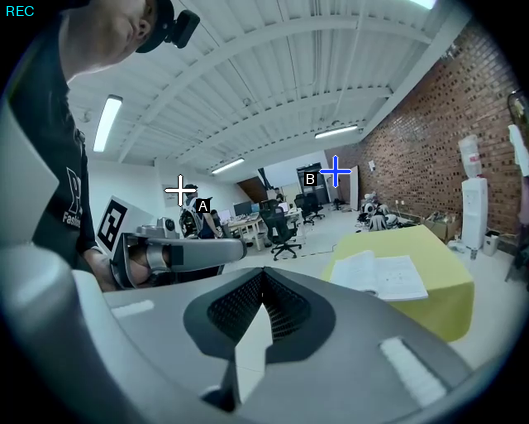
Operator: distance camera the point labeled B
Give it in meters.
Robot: 5.46 m
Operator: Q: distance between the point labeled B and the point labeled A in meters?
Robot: 6.36 m
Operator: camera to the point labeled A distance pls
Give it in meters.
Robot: 3.12 m
